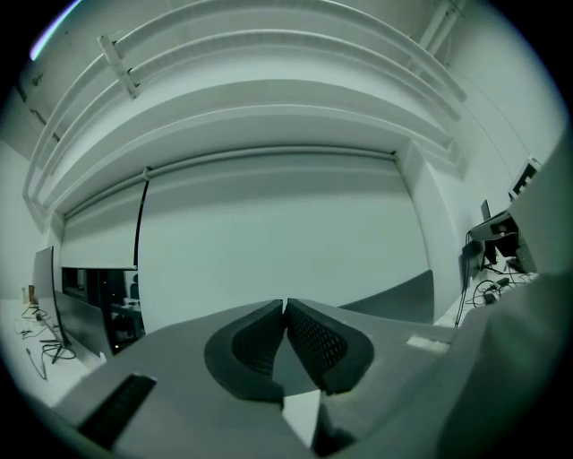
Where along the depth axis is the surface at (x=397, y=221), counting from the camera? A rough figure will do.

69 cm

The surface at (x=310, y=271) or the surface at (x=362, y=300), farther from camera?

the surface at (x=310, y=271)

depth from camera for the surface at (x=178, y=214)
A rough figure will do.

58 cm

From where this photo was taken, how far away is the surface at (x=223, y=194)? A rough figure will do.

62 cm

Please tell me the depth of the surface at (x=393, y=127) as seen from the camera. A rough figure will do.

63 cm

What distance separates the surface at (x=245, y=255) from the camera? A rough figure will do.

57 cm

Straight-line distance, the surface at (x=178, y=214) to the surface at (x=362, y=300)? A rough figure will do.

83 cm

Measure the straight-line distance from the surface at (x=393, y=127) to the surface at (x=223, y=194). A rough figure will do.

115 cm

